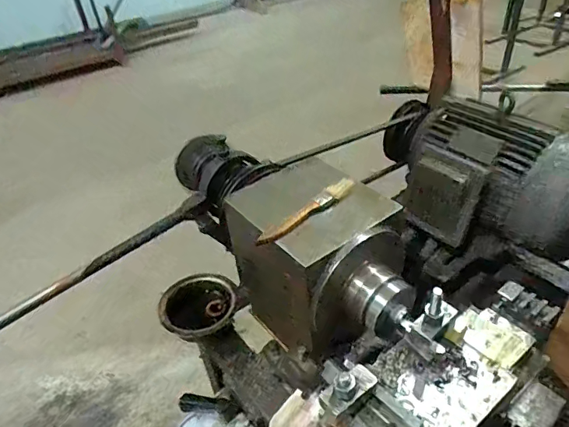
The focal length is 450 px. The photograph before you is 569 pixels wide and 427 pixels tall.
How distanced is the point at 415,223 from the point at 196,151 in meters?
0.394

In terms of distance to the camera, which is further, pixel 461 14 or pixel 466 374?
pixel 461 14

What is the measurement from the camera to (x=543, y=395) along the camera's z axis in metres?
0.490

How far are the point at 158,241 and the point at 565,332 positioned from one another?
1.384 metres

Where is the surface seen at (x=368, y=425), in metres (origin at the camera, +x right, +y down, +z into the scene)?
(0.082, 0.205, 0.430)

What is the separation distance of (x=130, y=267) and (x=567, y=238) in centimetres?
141.4

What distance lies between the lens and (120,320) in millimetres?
1698

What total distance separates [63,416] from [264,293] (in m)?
1.231

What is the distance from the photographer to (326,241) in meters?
0.572

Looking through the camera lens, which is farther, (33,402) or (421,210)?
(33,402)

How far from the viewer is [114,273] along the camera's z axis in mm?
1619

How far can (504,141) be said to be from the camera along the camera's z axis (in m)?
0.674

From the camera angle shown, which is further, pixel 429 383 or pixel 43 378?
pixel 43 378

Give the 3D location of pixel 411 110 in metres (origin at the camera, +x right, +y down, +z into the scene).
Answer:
(0.241, -0.196, 0.842)

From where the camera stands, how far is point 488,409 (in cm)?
43.0

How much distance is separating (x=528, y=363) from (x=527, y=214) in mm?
226

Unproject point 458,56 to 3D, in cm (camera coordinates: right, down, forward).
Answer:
(35.8, -32.3, 90.9)

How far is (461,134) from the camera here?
0.715 metres

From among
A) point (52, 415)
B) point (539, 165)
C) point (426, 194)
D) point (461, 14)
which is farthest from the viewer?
point (52, 415)

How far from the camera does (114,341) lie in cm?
171.8

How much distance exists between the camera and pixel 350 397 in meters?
0.411

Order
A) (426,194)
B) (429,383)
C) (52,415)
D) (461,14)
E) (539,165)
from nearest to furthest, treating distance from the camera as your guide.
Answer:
(429,383) < (539,165) < (426,194) < (461,14) < (52,415)

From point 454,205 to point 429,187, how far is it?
0.178 ft
